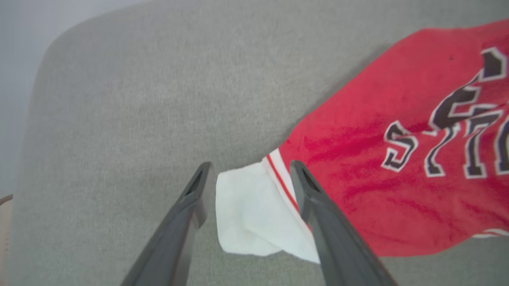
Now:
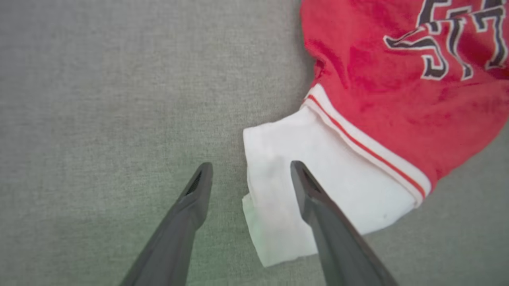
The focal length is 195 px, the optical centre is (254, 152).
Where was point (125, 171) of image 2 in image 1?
[263, 261]
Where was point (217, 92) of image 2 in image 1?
hidden
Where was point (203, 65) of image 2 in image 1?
hidden
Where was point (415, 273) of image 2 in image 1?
out of view
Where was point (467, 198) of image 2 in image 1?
out of view
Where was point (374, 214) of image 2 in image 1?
out of view
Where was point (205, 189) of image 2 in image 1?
on the gripper
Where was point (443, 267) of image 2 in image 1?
out of view
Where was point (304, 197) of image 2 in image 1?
on the gripper
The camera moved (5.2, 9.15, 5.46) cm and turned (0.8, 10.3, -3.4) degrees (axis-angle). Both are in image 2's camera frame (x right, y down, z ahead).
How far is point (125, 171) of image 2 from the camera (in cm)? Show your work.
Match in image 1: (263, 261)
Lens distortion: small
Without the rotation = (263, 261) rotated by (-0.8, -10.3, 3.4) degrees = (221, 265)
Disparity in x = 221 − 125 = 96 px
Pixels from centre = 221 − 254 = -33 px
Depth = (focal length × move right − pixels from centre × move ahead) / disparity = (195 × 5.2 − (-33) × 5.46) / 96 = (1014 − (-180.18)) / 96 = 1194.18 / 96 = 12.4 cm
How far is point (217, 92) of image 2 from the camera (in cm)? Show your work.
Match in image 1: hidden, so can't triangulate
Depth ≈ 13.9 cm
